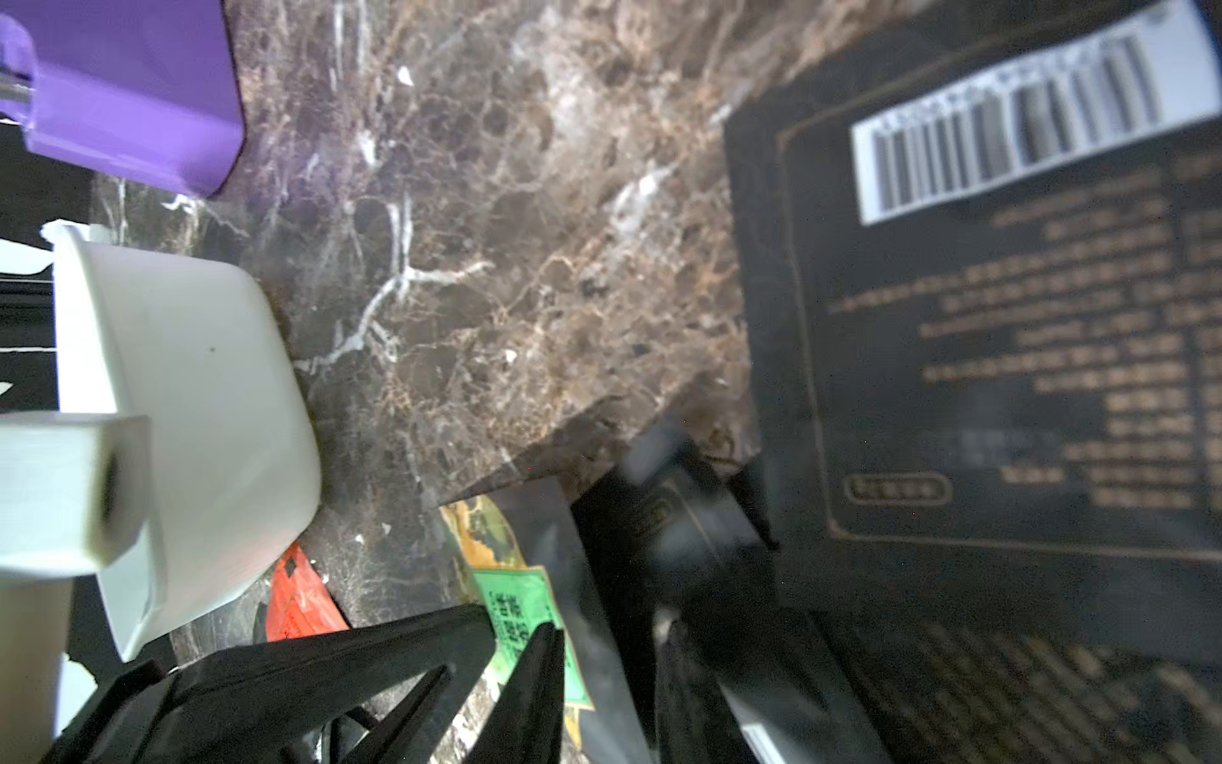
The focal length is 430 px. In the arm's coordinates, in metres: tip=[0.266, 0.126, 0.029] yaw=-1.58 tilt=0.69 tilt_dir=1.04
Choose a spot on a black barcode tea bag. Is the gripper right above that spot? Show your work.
Black barcode tea bag: at (993, 330)
Spot straight below the gripper: (648, 595)
Gap right in the image ~ 0.059 m
Gap up in the image ~ 0.064 m
Image right, in the arm's axes = (cos(yaw), sin(yaw)) = (cos(-1.58), sin(-1.58)) = (-0.009, -1.000)
Image up, in the arm's axes = (-sin(yaw), cos(yaw)) = (1.000, -0.009)
Move = gap right * image right + gap up * image up = 0.059 * (-0.009, -1.000) + 0.064 * (1.000, -0.009) = (0.063, -0.060) m
Goal = tip + move = (0.266, 0.126) + (0.063, -0.060) = (0.329, 0.066) m
Length of the move = sqrt(0.063**2 + (-0.060)**2) = 0.087 m
Lined up (within 0.02 m)? 0.087 >= 0.02, so no
